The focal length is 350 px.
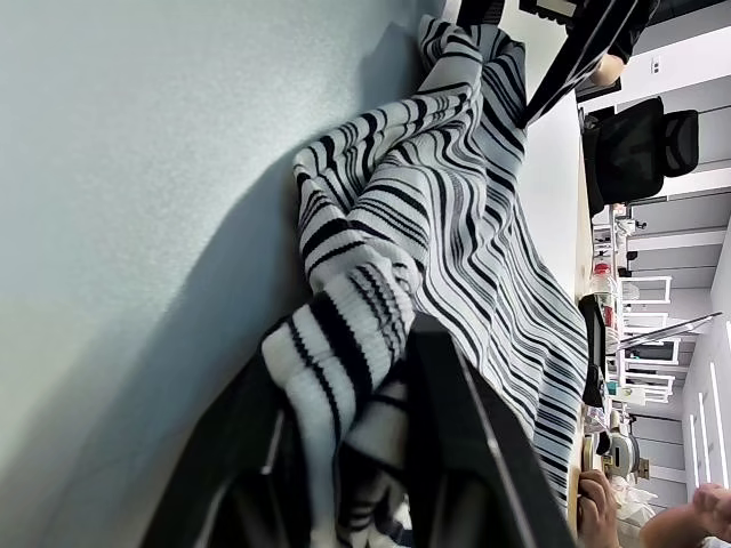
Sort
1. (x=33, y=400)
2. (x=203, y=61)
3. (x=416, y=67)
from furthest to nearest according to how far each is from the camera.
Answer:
(x=416, y=67), (x=203, y=61), (x=33, y=400)

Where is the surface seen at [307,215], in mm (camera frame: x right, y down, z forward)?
(-15, -22, 96)

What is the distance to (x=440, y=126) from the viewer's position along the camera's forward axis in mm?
143

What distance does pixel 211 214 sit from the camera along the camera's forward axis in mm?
85

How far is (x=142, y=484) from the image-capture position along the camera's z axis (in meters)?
0.072

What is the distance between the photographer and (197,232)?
0.082 meters

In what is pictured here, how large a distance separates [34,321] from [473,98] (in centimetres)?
16.5

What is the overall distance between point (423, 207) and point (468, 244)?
0.179 feet

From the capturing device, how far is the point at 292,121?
10.9 centimetres

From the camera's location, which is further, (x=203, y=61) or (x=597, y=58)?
(x=597, y=58)

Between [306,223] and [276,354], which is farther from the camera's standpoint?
[306,223]

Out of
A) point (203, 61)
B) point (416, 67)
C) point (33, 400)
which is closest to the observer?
point (33, 400)

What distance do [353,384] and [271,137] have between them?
78mm

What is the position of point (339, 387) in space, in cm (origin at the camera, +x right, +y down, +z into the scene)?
(-0.4, 1.7, 6.3)

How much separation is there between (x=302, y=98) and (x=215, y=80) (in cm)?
3.2

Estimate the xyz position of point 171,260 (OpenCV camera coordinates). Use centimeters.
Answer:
(-4.3, -0.8, 7.8)

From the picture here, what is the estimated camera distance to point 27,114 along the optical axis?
0.200 ft

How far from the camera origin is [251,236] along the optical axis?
94 millimetres

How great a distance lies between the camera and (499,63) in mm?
192

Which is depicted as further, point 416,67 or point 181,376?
point 416,67

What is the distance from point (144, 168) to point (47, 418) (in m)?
0.052

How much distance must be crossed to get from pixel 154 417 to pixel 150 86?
72mm

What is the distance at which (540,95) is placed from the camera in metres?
0.190
